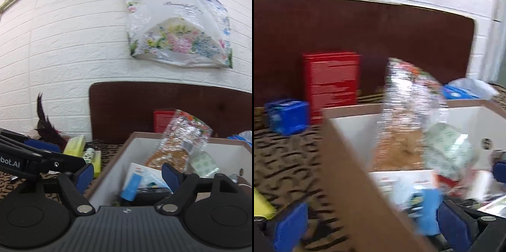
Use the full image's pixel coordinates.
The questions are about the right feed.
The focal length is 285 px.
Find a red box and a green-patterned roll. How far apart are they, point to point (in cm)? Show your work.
Red box: pixel (331, 83), depth ~ 51.6 cm
Green-patterned roll: pixel (449, 148), depth ~ 38.2 cm
Gap across the image ~ 21.5 cm
Depth gap = 51.6 - 38.2 = 13.4 cm
Straight-line distance = sqrt(gap across the image**2 + depth gap**2) = sqrt(21.5**2 + 13.4**2) = 25.3 cm
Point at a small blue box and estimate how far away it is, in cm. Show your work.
Position in the image: (286, 116)
Opposite edges: (286, 99), (286, 135)
Apparent span = 135 - 99 = 36 px
Physical span ~ 6.3 cm
Distance = focal length * physical span / apparent span = 285 * 6.3 / 36 = 49.9 cm
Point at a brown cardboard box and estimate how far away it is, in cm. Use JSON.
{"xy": [362, 182], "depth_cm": 25.4}
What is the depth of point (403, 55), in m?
0.667
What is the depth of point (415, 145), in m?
0.366
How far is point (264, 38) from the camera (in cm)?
43.8
